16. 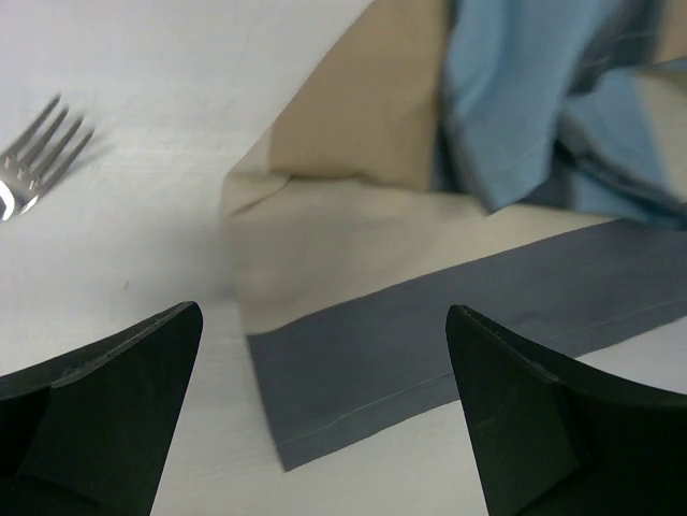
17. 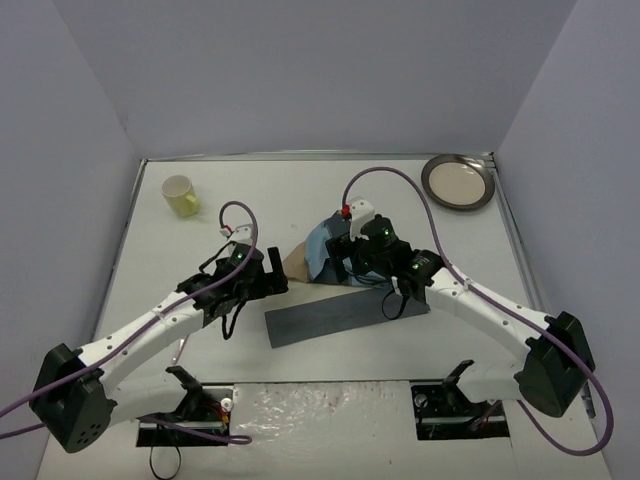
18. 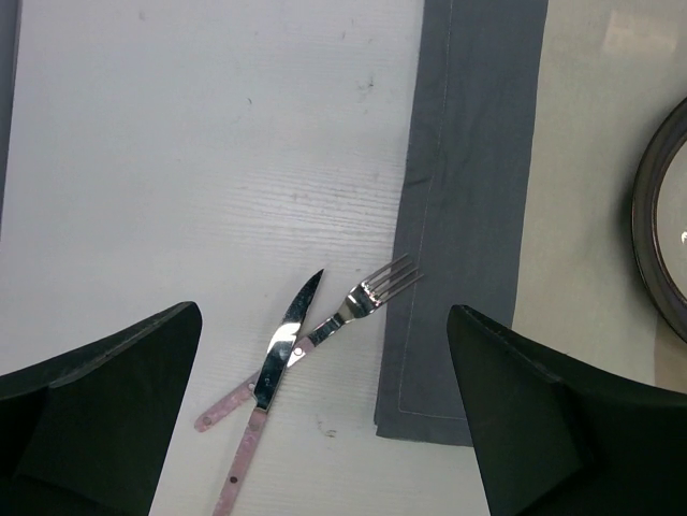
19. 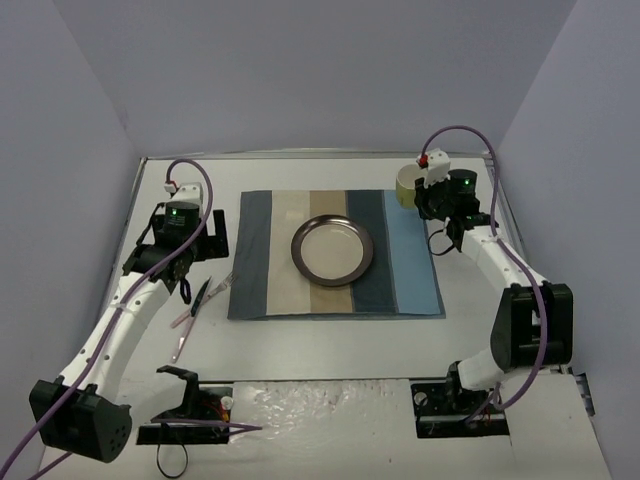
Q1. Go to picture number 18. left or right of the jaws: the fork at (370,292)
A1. Right

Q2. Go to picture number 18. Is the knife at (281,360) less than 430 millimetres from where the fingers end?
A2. Yep

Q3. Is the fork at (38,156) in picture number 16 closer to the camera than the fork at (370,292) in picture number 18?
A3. Yep

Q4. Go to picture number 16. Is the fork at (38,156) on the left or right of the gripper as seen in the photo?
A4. Left

